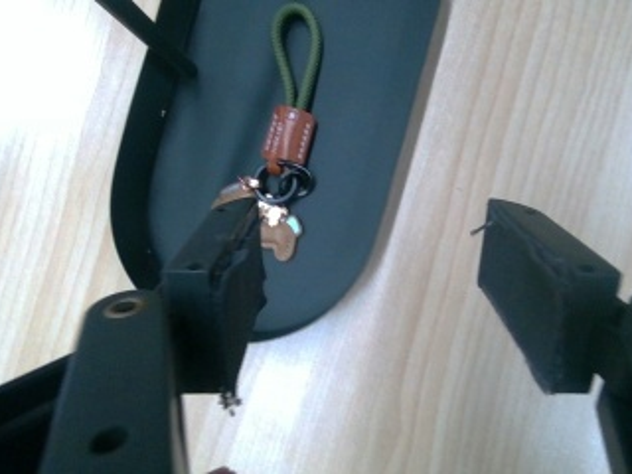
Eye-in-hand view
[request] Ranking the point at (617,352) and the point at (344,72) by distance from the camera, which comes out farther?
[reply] the point at (344,72)
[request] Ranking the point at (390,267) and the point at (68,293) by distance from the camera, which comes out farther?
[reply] the point at (68,293)
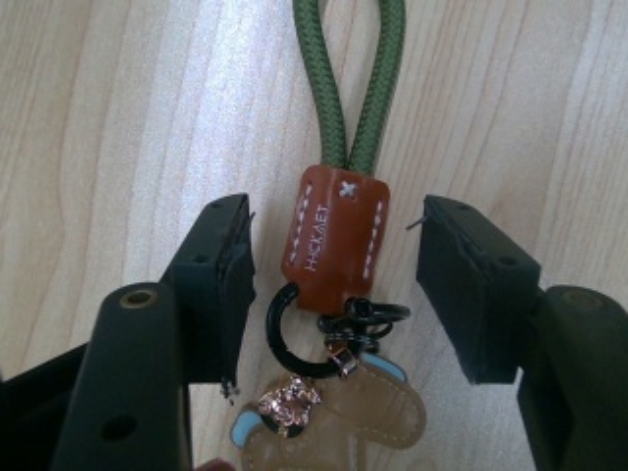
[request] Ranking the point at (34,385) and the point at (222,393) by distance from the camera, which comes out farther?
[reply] the point at (222,393)
